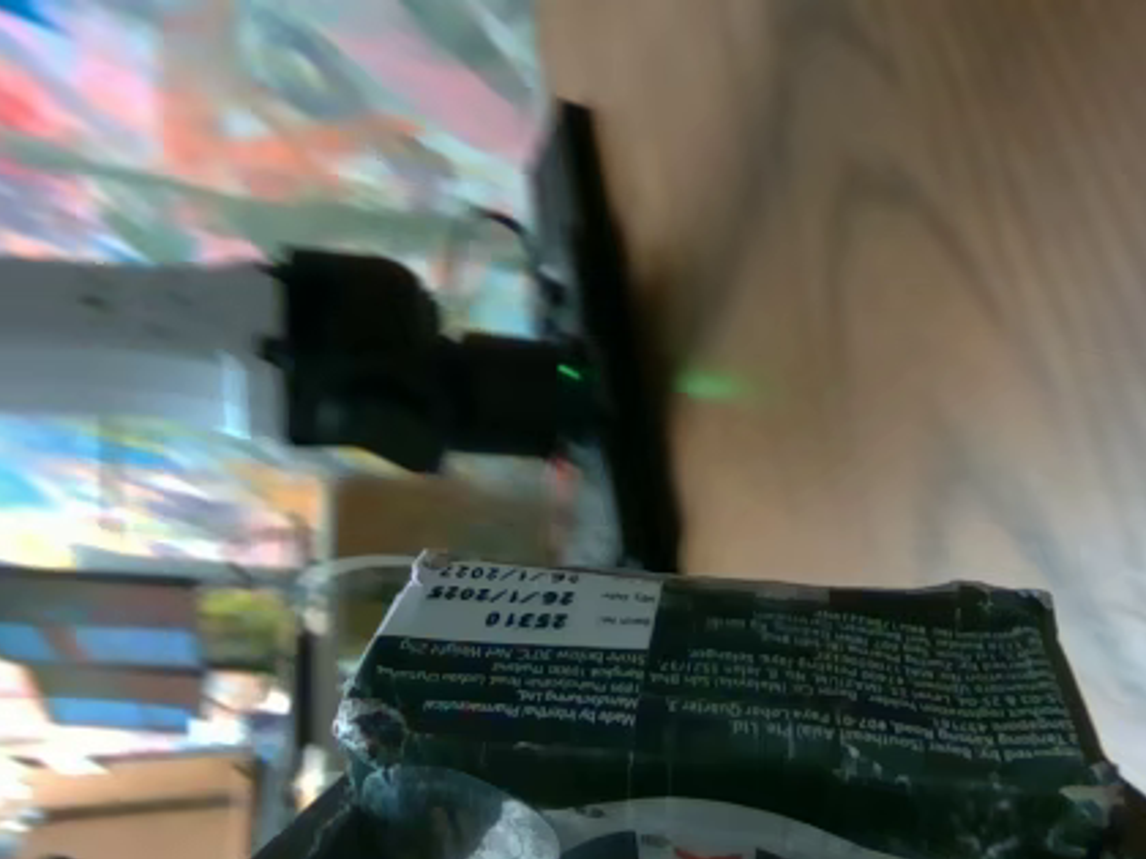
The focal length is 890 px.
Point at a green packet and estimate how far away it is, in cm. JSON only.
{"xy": [757, 778], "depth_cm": 6.7}
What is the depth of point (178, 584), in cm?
132.7
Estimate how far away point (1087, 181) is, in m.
0.222
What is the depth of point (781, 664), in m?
0.075
